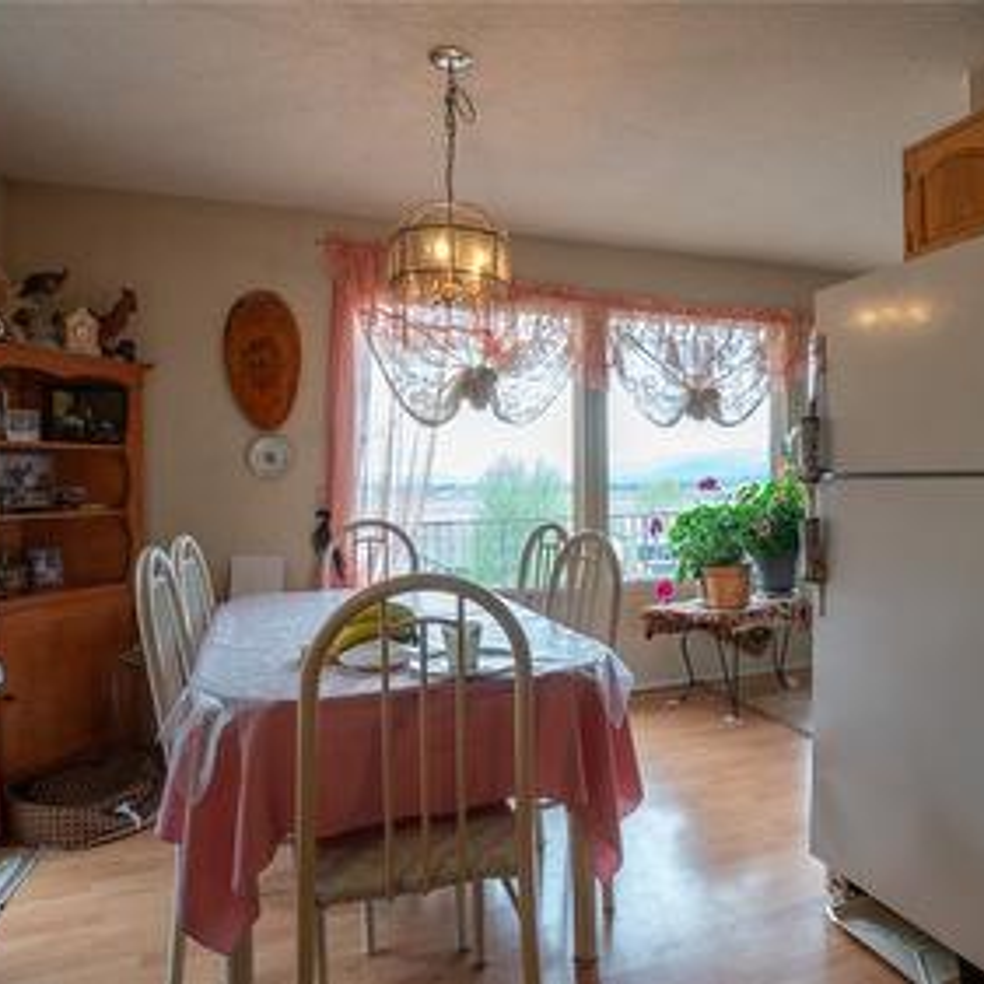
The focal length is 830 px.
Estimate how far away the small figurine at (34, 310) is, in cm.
302.9
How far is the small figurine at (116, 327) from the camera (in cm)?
319.9
